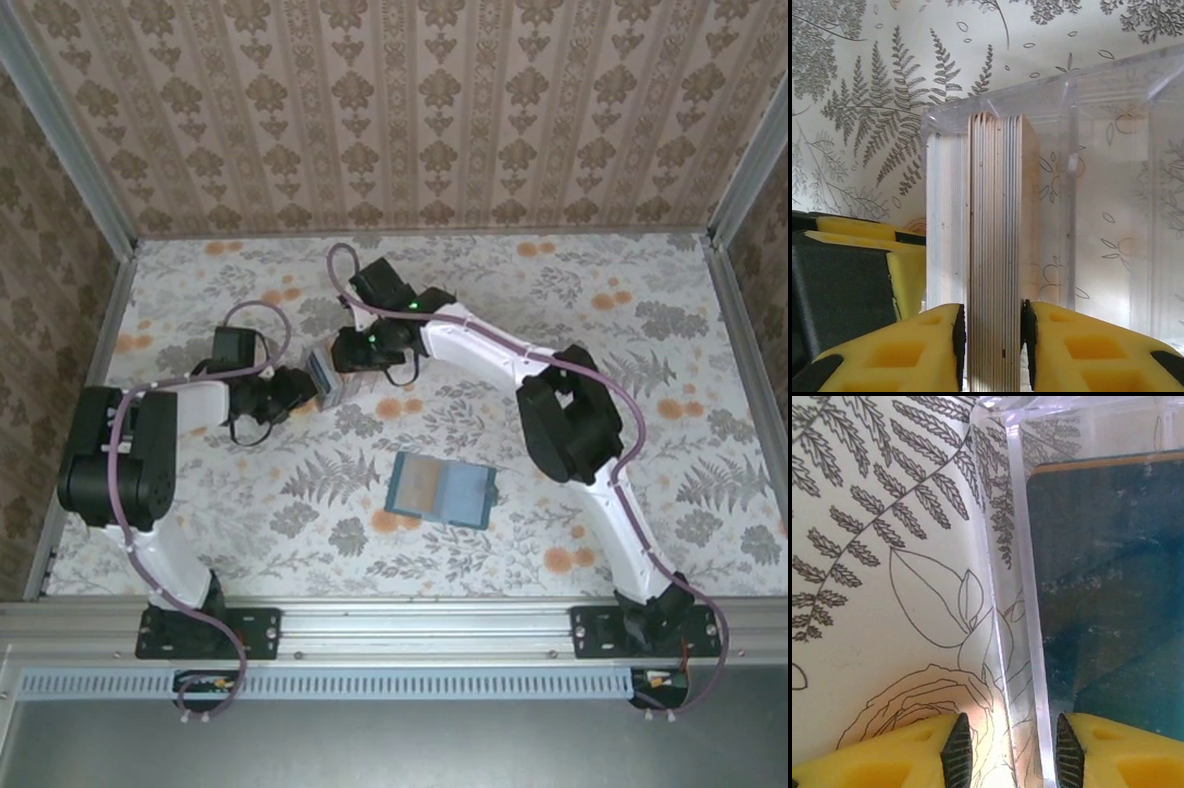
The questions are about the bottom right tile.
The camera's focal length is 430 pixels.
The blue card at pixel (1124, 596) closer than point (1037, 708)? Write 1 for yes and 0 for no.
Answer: 1
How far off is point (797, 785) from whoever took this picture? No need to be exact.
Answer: About 0.06 metres.
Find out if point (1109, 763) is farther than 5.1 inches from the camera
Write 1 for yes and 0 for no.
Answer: 0
